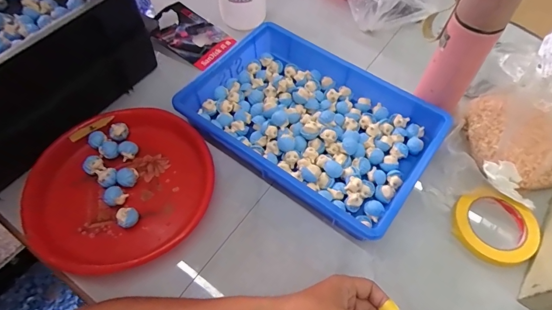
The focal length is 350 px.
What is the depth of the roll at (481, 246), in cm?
48.5
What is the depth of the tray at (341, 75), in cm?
56.0
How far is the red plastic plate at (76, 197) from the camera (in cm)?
50.4
